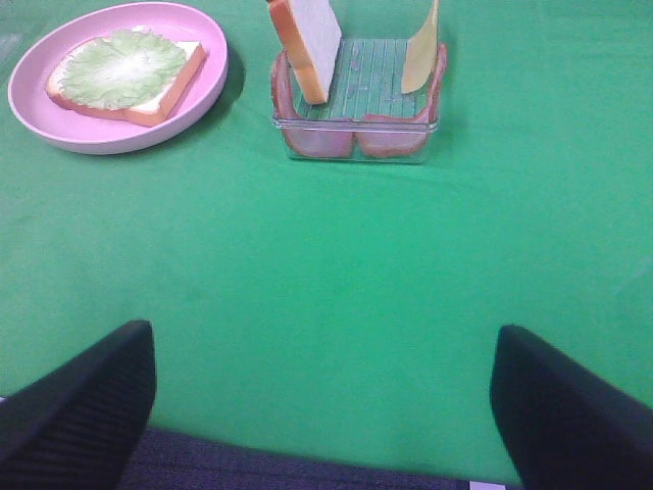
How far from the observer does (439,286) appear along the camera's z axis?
1.187ft

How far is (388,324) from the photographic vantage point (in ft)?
1.14

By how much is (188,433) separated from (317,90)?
298 millimetres

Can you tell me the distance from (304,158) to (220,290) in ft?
0.45

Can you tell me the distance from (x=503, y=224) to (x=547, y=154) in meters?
0.08

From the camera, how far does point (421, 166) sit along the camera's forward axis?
42.6 centimetres

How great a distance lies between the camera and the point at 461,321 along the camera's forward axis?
13.60 inches

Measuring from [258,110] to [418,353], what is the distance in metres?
0.27

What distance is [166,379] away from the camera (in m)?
0.34

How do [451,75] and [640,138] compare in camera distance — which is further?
[451,75]

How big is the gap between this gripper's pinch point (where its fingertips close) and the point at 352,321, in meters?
0.23

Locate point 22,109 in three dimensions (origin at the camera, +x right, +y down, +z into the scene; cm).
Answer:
(-27.8, -10.7, 47.1)

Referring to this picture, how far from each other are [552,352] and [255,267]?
29.7cm

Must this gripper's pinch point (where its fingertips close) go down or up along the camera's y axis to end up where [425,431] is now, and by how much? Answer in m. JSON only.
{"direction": "down", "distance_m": 0.091}

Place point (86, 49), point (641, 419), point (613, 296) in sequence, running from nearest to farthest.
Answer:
point (641, 419) → point (613, 296) → point (86, 49)

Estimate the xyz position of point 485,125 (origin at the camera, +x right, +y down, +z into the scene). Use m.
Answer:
(0.138, -0.089, 0.448)

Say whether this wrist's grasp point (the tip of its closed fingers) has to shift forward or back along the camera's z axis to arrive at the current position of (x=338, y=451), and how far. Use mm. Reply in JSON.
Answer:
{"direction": "forward", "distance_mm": 185}

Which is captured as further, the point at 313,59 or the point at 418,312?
the point at 313,59

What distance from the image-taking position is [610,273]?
1.171 feet

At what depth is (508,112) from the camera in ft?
1.49

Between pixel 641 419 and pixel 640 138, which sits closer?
pixel 641 419

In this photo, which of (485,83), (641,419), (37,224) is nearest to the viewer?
(641,419)

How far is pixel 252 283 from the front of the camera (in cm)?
37.6

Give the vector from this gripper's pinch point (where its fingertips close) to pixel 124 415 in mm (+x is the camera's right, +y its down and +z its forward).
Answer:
(-40, 6, -18)

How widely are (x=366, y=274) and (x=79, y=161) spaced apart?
0.28m

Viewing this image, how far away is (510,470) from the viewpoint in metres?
0.29

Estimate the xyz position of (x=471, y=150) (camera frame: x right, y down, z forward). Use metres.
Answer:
(0.122, -0.065, 0.432)
